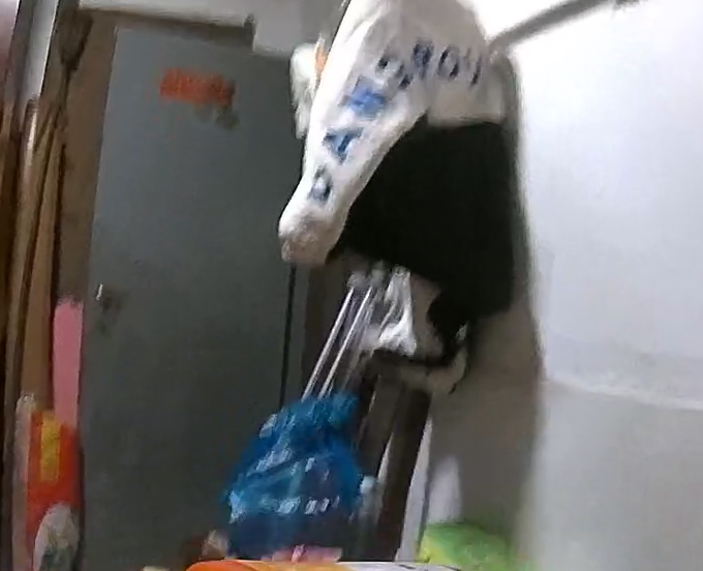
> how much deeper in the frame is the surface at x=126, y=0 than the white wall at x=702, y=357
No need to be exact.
about 1.8 metres
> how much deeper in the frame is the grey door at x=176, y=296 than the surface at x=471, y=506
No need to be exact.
about 1.1 metres
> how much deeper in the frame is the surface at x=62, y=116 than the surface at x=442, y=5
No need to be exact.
about 1.2 metres
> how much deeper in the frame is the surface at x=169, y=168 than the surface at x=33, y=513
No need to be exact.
about 0.4 metres
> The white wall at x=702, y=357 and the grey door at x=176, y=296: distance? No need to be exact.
about 2.0 metres
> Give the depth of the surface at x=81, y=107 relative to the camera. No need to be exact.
about 2.7 metres
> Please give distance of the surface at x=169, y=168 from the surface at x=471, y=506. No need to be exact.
about 1.7 metres
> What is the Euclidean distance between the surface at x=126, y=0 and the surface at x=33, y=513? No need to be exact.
about 1.9 metres
